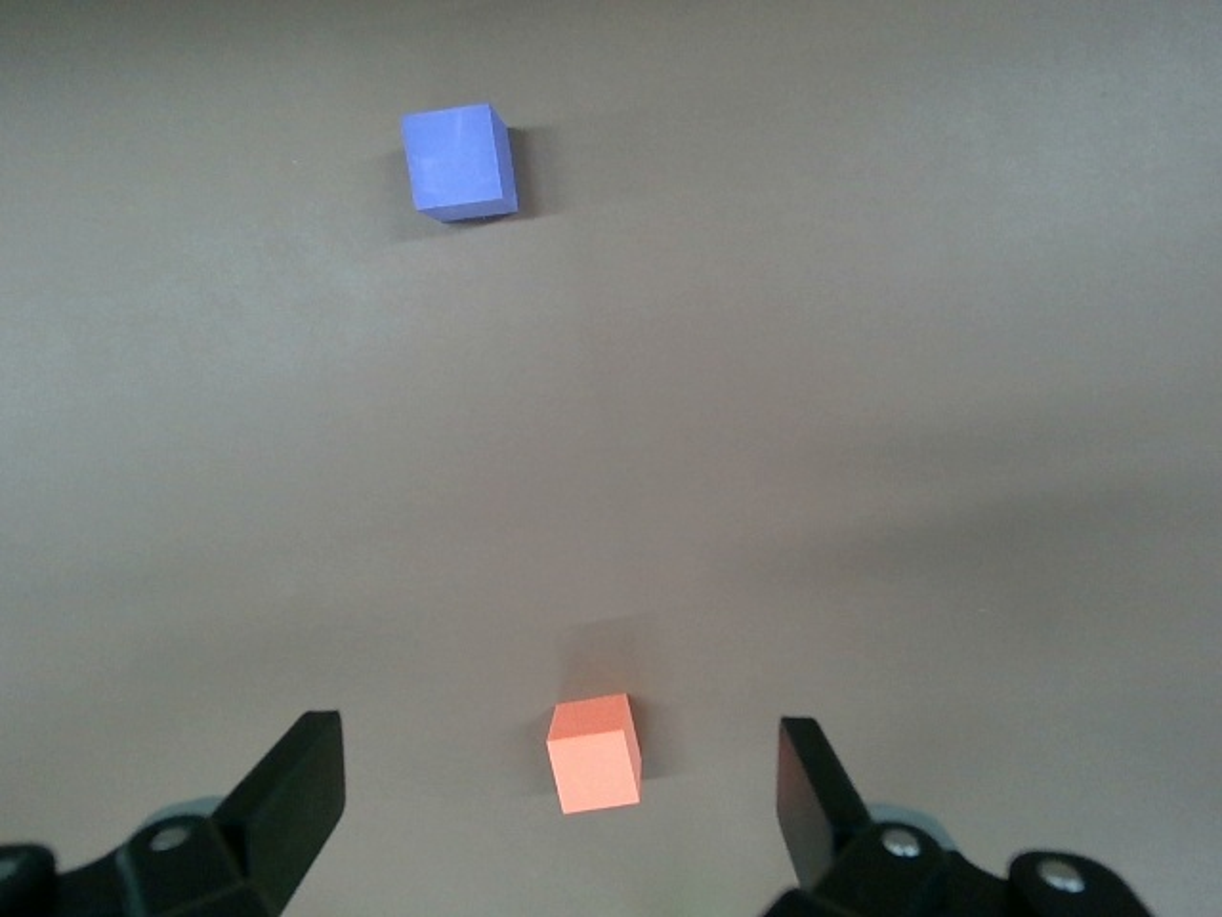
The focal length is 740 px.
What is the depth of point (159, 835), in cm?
10.6
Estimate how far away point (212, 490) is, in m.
0.59
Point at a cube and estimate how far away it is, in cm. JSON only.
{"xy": [592, 736], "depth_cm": 56.0}
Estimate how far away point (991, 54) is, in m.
0.51
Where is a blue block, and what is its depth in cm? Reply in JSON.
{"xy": [461, 163], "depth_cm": 48.1}
